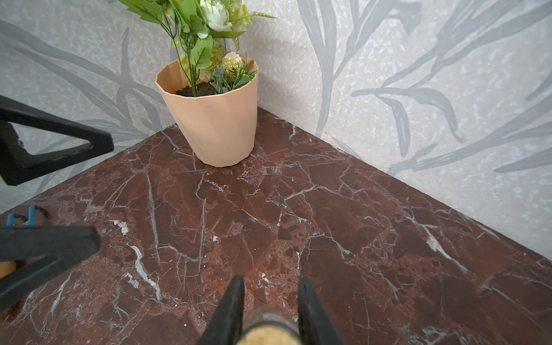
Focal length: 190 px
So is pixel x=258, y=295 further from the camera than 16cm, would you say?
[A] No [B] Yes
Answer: B
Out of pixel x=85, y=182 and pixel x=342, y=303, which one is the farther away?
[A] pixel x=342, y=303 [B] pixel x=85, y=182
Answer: B
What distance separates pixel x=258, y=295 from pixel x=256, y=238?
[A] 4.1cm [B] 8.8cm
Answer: B
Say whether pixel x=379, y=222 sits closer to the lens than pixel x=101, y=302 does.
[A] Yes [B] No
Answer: B
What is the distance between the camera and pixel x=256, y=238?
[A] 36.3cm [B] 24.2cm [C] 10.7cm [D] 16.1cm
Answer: A
